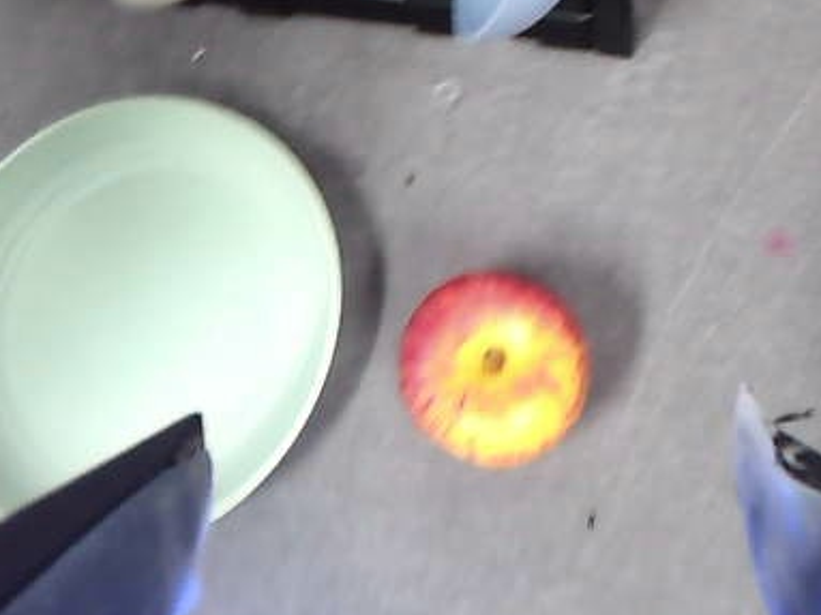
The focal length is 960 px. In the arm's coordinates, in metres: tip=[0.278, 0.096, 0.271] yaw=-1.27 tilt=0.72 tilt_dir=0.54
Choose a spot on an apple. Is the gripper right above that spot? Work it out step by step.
Apple: pixel (494, 348)
Going straight down, the gripper lands at: (608, 530)
Gap right in the picture ≈ -0.034 m
Gap up in the picture ≈ 0.059 m
Picture right, in the arm's axes = (cos(yaw), sin(yaw)) = (cos(-1.27), sin(-1.27)) = (0.296, -0.955)
Picture up, in the arm's axes = (-sin(yaw), cos(yaw)) = (0.955, 0.296)
Move = gap right · picture right + gap up · picture up = -0.034 · (0.296, -0.955) + 0.059 · (0.955, 0.296) = (0.046, 0.050) m
Target = tip + move = (0.278, 0.096) + (0.046, 0.050) = (0.324, 0.146) m
Length of the move = √(0.046² + 0.050²) = 0.068 m
Lined up (within 0.02 m)? 0.068 ≥ 0.02, so no
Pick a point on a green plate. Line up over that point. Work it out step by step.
Green plate: pixel (136, 277)
Going straight down, the gripper lands at: (608, 530)
Gap right in the picture ≈ -0.213 m
Gap up in the picture ≈ 0.112 m
Picture right, in the arm's axes = (cos(yaw), sin(yaw)) = (cos(-1.27), sin(-1.27)) = (0.296, -0.955)
Picture up, in the arm's axes = (-sin(yaw), cos(yaw)) = (0.955, 0.296)
Move = gap right · picture right + gap up · picture up = -0.213 · (0.296, -0.955) + 0.112 · (0.955, 0.296) = (0.044, 0.237) m
Target = tip + move = (0.278, 0.096) + (0.044, 0.237) = (0.322, 0.333) m
Length of the move = √(0.044² + 0.237²) = 0.241 m
Lined up before the move (within 0.02 m)? 0.241 ≥ 0.02, so no
